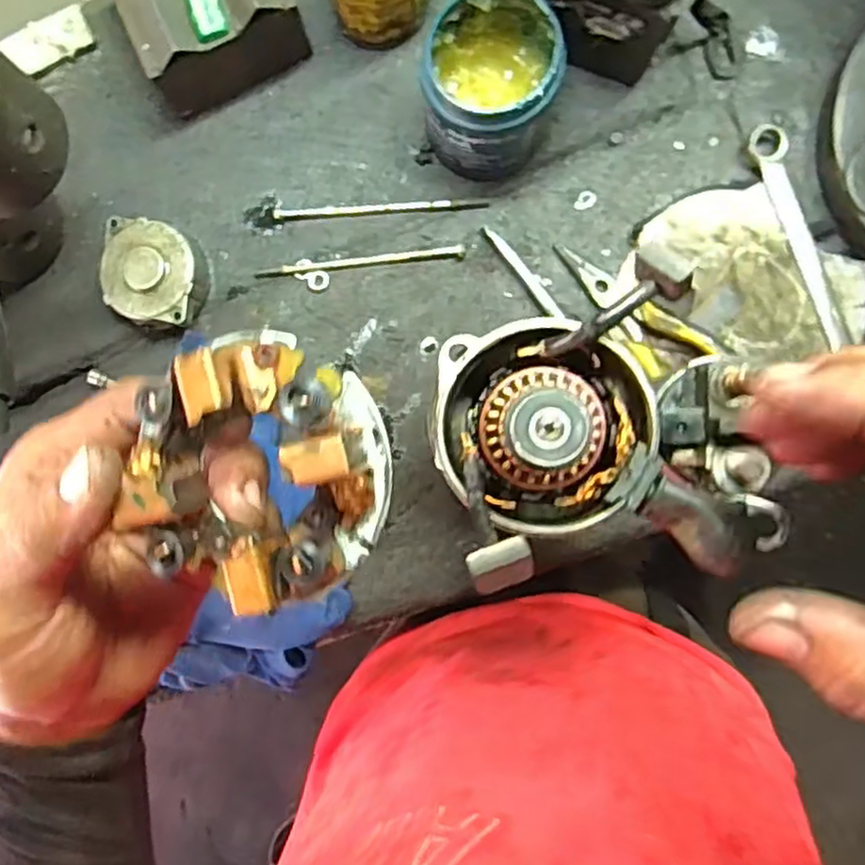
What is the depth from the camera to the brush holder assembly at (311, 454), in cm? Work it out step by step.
Opposite edges: (251, 331), (251, 617)
Real size across the line of sight ≈ 7.6 cm
Size in the image = 617 - 331 = 286 px
Focal length ≈ 720 px
Depth = focal length * real size / size in the image = 720 * 7.6 / 286 = 19.1 cm
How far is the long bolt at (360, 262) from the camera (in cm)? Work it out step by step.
Opposite edges: (254, 273), (466, 252)
Real size across the line of sight ≈ 16.8 cm
Size in the image = sqrt((466 - 254)^2 + (273 - 252)^2) = 213 px
Depth = focal length * real size / size in the image = 720 * 16.8 / 213 = 56.8 cm
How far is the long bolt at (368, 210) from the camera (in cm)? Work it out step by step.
Opposite edges: (271, 215), (490, 204)
Real size across the line of sight ≈ 17.3 cm
Size in the image = sqrt((490 - 271)^2 + (215 - 204)^2) = 219 px
Depth = focal length * real size / size in the image = 720 * 17.3 / 219 = 56.9 cm
